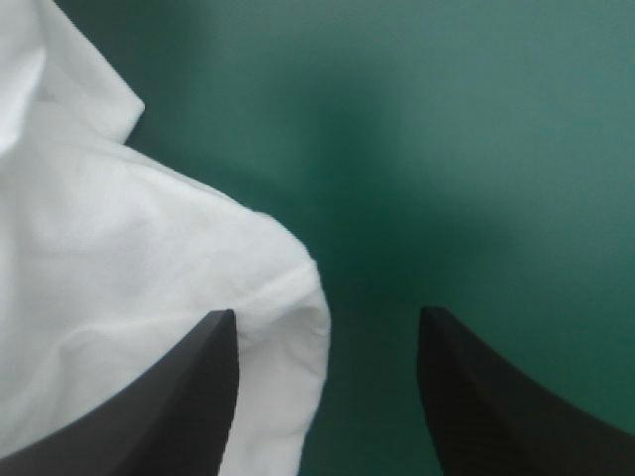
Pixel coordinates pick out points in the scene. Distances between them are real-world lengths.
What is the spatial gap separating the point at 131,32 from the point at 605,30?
120 mm

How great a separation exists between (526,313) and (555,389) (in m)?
0.026

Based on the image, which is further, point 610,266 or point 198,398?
point 610,266

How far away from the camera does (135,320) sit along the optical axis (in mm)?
132

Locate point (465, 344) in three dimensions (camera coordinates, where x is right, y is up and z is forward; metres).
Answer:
(0.029, -0.026, 0.097)

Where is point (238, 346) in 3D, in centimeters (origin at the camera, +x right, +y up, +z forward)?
(-2.1, -3.6, 13.5)

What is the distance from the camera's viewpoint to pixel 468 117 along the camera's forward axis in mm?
129

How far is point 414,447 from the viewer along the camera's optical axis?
15.4 cm

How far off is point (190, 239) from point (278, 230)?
0.076 feet

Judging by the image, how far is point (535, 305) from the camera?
0.459 feet

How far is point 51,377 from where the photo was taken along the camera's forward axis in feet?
0.415

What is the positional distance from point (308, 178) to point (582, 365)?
96 millimetres

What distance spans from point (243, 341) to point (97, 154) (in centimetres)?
6.1

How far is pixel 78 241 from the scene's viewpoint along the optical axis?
12.2 centimetres

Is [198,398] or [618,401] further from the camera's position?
[618,401]

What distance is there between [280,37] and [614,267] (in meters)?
0.110

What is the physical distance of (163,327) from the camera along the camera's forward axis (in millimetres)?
131

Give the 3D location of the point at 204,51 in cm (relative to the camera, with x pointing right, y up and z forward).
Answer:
(-2.9, 4.3, 12.9)

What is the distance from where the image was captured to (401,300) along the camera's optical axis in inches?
5.63

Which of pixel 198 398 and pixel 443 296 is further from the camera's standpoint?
pixel 443 296

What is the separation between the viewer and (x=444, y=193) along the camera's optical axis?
0.441 ft
